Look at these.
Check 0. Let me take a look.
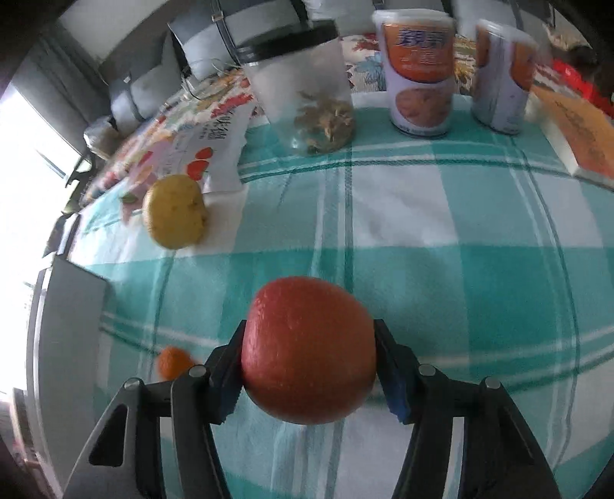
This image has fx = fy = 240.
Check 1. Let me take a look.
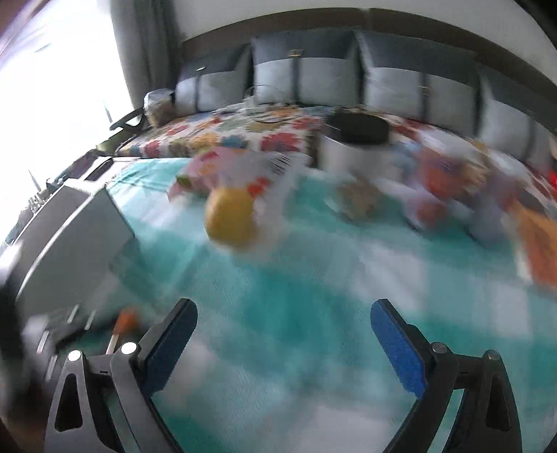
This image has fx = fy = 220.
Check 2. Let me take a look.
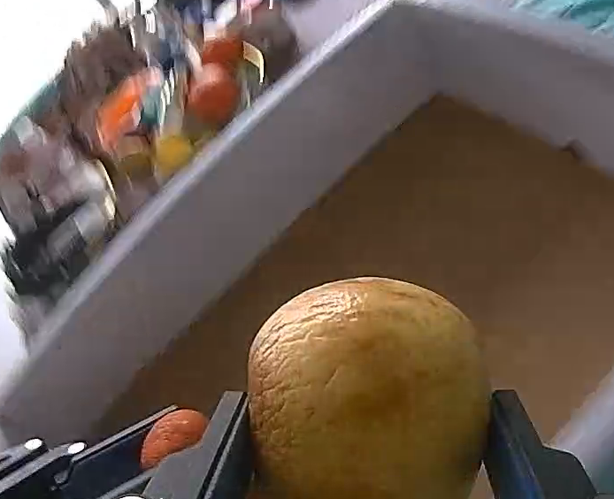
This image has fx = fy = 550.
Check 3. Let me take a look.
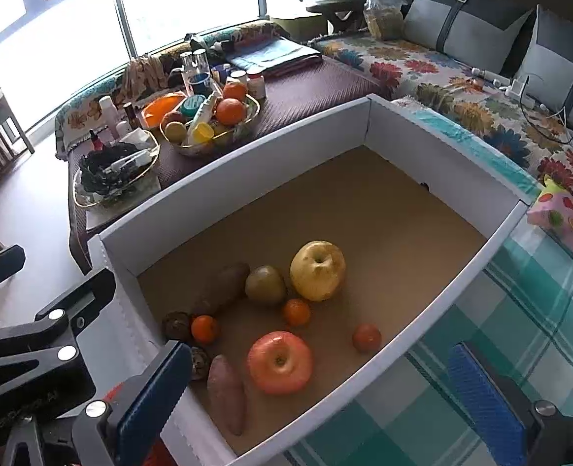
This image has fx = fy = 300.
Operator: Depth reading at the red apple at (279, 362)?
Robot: ~27.1 cm
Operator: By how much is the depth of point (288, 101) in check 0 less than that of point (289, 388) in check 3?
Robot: 9.7 cm
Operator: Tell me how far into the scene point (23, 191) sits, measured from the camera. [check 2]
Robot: ~106.6 cm
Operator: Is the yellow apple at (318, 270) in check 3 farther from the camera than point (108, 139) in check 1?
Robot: Nope
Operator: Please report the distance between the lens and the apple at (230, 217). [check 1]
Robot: ~22.5 cm
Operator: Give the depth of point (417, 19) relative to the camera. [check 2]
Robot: ~37.2 cm
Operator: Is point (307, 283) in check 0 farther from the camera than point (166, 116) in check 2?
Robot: Nope
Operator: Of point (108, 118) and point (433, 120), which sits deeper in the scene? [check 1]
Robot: Point (108, 118)
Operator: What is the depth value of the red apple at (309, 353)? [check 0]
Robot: ~7.9 cm
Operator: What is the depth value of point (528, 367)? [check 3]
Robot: ~25.9 cm
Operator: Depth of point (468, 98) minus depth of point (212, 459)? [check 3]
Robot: ~59.9 cm
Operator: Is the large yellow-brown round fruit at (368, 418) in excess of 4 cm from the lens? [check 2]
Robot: Yep
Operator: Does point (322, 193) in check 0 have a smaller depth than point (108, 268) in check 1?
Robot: Yep
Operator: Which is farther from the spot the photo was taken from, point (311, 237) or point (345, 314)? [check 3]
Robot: Point (311, 237)
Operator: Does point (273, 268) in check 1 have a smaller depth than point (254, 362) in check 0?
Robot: Nope
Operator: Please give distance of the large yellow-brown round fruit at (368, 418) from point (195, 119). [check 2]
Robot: ~61.5 cm
